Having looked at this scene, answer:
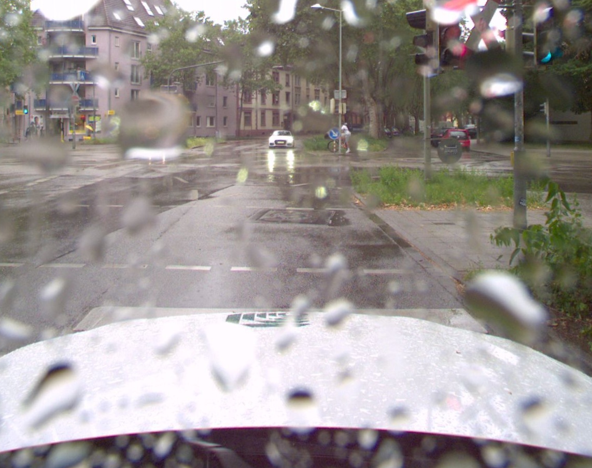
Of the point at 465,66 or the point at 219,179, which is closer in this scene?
the point at 465,66

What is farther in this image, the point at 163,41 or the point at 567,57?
the point at 163,41

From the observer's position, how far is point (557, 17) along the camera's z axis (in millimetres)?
6607

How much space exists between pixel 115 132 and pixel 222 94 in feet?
65.1

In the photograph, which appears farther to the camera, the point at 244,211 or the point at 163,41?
the point at 163,41

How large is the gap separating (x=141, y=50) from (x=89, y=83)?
7.39 meters

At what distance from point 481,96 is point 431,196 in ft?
112

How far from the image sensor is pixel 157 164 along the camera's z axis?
2943cm

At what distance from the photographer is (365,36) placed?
3361 centimetres

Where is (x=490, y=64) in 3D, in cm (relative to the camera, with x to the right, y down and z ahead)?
(271, -234, 692)

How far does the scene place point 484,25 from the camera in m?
6.80

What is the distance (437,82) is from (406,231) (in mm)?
2151

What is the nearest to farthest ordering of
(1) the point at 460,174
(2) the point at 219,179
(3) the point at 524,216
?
(3) the point at 524,216, (1) the point at 460,174, (2) the point at 219,179

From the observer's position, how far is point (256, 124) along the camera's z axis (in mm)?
75200

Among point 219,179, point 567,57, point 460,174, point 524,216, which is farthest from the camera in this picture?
point 219,179

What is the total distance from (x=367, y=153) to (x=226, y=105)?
148 ft

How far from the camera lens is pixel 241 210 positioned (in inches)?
350

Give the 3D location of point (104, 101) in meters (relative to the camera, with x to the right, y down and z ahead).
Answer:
(-20.40, -13.60, 50.41)

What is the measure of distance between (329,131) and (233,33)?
4033 cm

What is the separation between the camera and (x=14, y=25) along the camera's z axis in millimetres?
34088

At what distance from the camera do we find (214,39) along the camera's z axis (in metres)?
52.0

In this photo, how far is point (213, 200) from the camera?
31.8 feet

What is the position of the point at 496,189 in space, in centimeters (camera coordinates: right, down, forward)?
(401, -92, 1048)
